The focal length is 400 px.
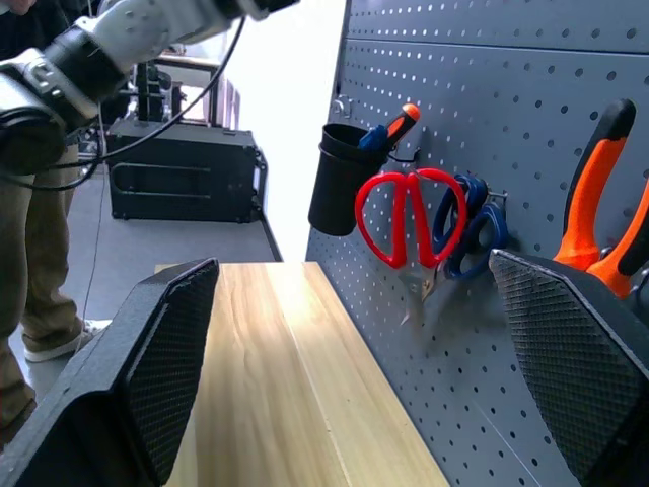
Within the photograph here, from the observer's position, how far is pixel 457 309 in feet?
1.262

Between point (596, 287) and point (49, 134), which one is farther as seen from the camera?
point (49, 134)

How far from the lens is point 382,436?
1.407 feet

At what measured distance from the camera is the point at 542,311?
8.2 cm

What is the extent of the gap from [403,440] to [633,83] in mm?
376

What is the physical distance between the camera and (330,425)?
0.433 meters

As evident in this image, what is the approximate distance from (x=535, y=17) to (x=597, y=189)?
0.526 ft

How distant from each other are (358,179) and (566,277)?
14.32 inches

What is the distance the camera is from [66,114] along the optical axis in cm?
32.3

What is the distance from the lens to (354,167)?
0.422m

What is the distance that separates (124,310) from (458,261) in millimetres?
302

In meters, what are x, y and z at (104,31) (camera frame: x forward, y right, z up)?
(0.304, -0.167, 0.163)

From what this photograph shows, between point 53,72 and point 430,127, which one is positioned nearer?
point 53,72

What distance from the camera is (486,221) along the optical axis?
0.998 feet

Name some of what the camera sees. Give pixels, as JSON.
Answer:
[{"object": "black case", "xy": [184, 178]}]

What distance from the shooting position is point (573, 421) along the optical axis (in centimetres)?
7.2

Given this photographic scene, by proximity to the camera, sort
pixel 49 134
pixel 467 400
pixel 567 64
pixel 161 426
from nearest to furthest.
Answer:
1. pixel 161 426
2. pixel 567 64
3. pixel 49 134
4. pixel 467 400

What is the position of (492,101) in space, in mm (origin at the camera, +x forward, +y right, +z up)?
(338, 147, 120)
